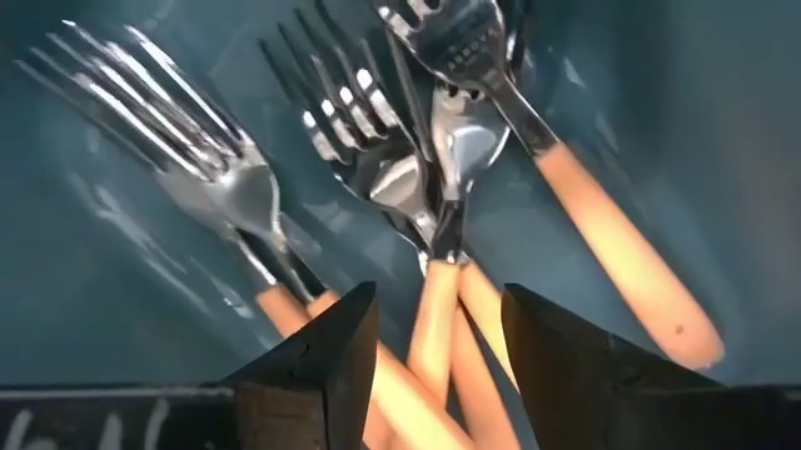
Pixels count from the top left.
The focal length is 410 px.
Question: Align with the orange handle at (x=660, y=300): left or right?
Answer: Right.

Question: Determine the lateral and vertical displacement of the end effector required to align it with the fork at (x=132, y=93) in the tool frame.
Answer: 9.4 cm left, 5.2 cm up.

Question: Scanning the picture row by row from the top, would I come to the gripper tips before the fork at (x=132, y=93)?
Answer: No.

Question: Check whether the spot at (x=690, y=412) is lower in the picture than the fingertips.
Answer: Yes.

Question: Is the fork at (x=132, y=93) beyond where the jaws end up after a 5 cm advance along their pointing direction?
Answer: No.

